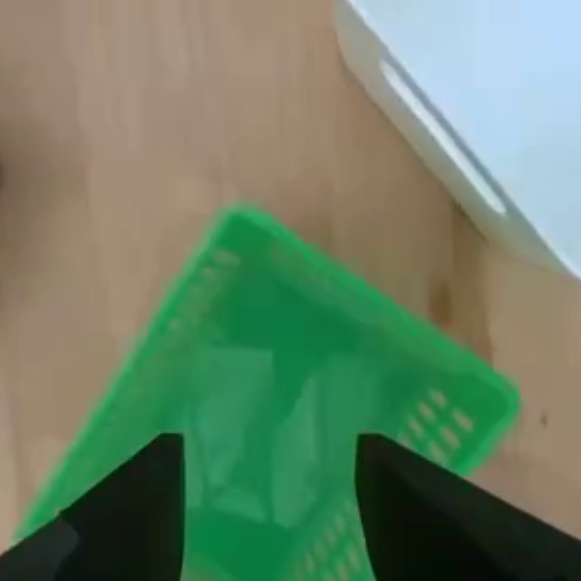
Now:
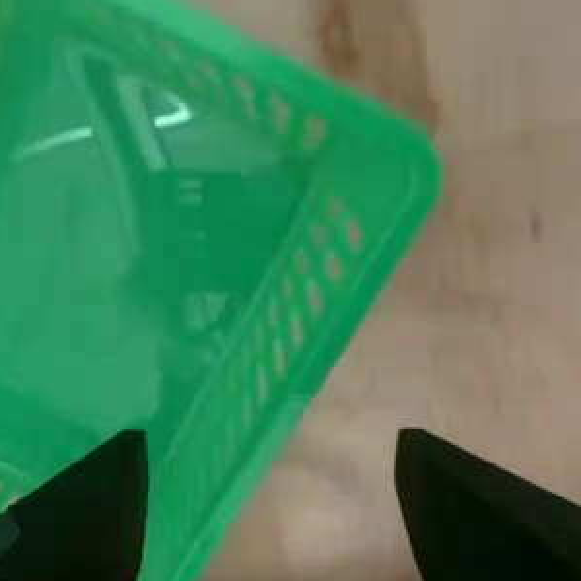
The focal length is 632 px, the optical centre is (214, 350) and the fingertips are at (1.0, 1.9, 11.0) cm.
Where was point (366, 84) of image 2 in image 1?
[456, 332]
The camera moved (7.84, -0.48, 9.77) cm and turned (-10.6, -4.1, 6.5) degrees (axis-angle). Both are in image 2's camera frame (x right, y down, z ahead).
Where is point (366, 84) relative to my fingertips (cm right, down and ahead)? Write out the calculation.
In image 1: (456, 332)
Lens distortion: small
With the camera's turn undone = (456, 332) rotated by (10.6, 4.1, -6.5) degrees = (506, 179)
Parallax in x = 506 - 366 = 140 px
Pixels from centre = 506 - 214 = 292 px
Depth = (focal length × move right - pixels from centre × move ahead) / parallax = (632 × 7.84 - 292 × 9.77) / 140 = (4954.88 - 2852.84) / 140 = 2102.04 / 140 = 15.0 cm
Right of the camera = (x - centre x) × depth / focal length = (366 - 214) × 15.0 / 632 = 3.6 cm
Down from the camera = (y - centre y) × depth / focal length = (84 - 350) × 15.0 / 632 = -6.3 cm
Offset = (right, down, depth) - fingertips = (3.6, -6.3, 15.0) - (1.0, 1.9, 11.0) = (2.6, -8.2, 4.0) cm
Would the fingertips close on that exact spot? no
